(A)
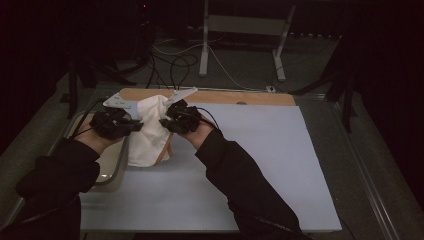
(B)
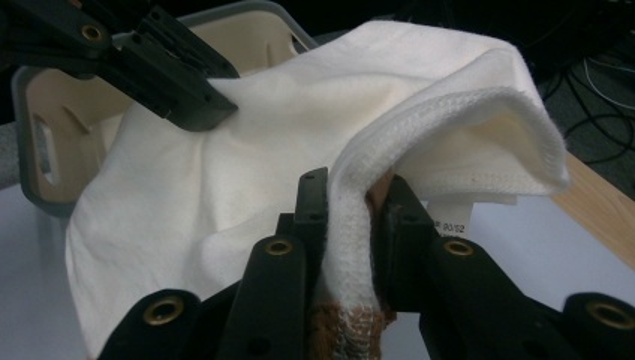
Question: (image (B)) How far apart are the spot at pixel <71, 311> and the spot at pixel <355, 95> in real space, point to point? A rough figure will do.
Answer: 29 cm.

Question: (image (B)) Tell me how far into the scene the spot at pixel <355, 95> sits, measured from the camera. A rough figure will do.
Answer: 11 cm.

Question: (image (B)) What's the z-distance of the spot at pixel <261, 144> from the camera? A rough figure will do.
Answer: 11 cm.

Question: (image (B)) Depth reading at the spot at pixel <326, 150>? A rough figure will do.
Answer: 11 cm.

